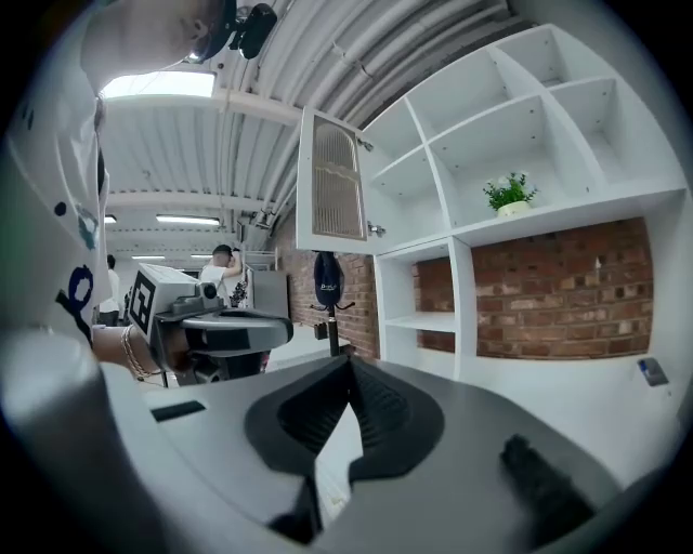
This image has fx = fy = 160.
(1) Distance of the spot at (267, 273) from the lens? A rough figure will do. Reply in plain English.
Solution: About 2.32 m.
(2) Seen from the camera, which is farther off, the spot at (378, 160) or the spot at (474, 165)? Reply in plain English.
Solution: The spot at (378, 160), it's more distant.
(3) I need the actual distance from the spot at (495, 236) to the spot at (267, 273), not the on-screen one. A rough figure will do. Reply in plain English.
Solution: Approximately 2.55 m.
